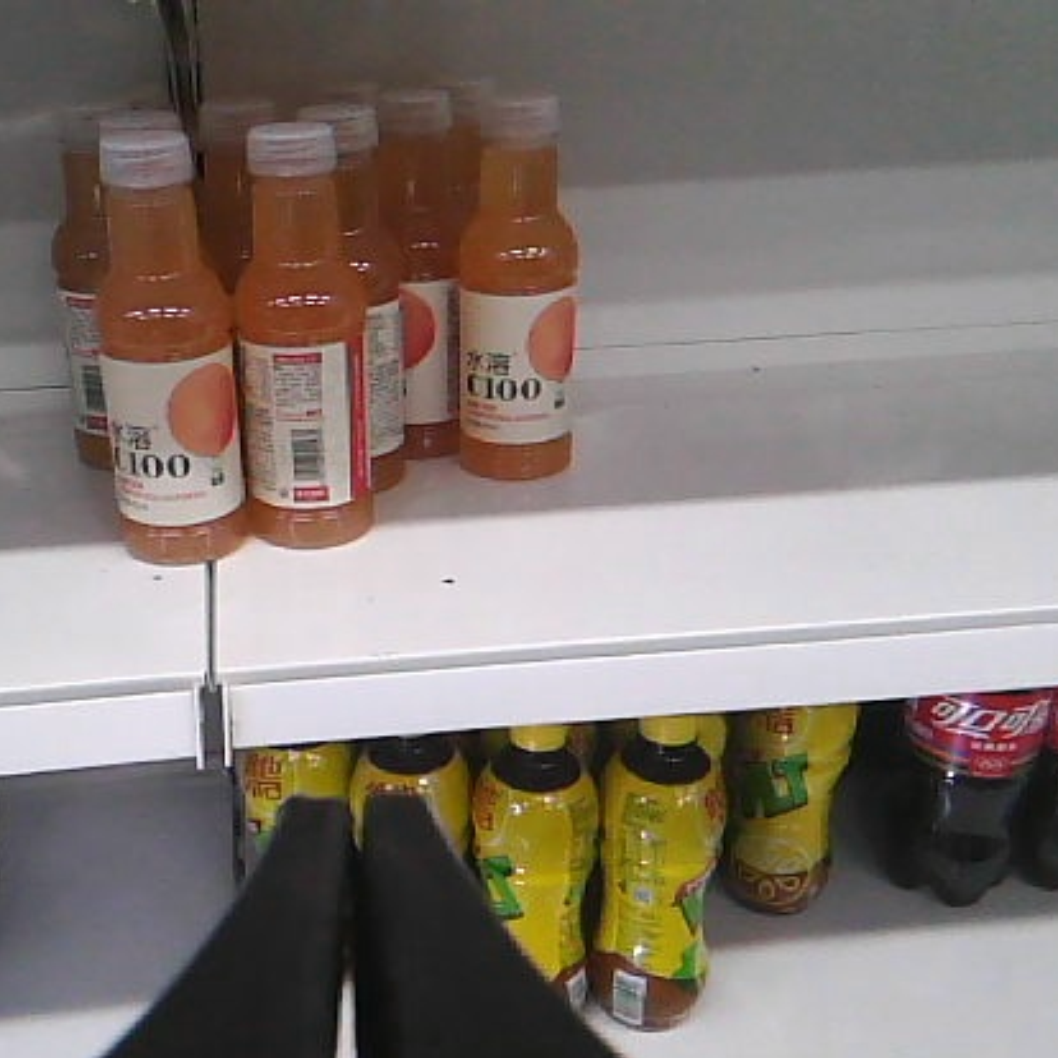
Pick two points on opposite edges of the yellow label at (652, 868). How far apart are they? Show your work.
Actual size ~ 5.6 cm
Edge pixels: (603, 866), (710, 872)
Size in the image = sqrt((710 - 603)**2 + (872 - 866)**2) = 107 px
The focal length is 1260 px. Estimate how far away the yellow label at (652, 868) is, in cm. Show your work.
Depth = focal length * actual size / size in the image = 1260 * 5.6 / 107 = 65.9 cm
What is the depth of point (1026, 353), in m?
0.858
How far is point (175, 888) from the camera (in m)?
0.856
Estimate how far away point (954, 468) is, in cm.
69.6
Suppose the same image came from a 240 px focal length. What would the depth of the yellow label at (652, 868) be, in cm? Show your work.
Depth = focal length * actual size / size in the image = 240 * 5.6 / 107 = 12.6 cm
